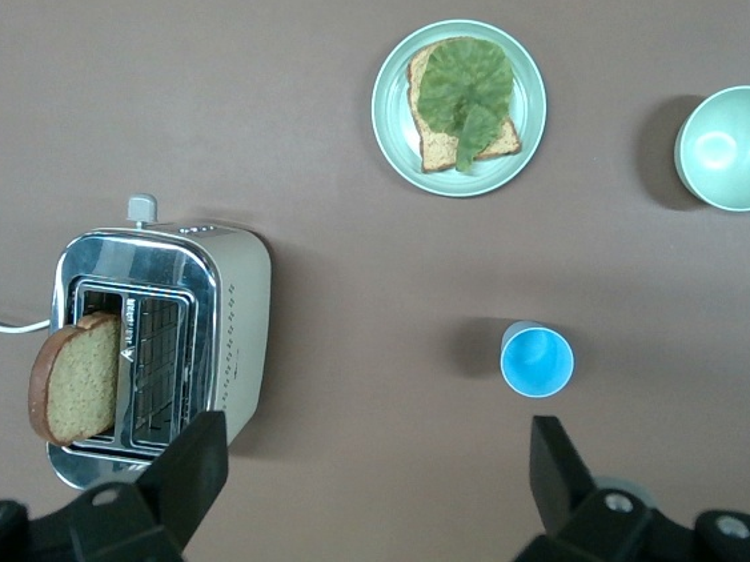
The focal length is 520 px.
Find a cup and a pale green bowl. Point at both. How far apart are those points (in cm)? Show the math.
Cup: at (536, 361), depth ≈ 60.8 cm
Pale green bowl: at (741, 148), depth ≈ 59.6 cm
Gap in the image plane ≈ 34.4 cm
Depth gap = 60.8 - 59.6 = 1.2 cm
Distance = √(gap in the image plane² + depth gap²) = √(34.4² + 1.2²) = 34.4 cm
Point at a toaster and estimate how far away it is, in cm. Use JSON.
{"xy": [187, 288], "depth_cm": 45.7}
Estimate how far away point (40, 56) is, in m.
0.621
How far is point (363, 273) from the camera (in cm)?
63.5
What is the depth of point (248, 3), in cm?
61.0
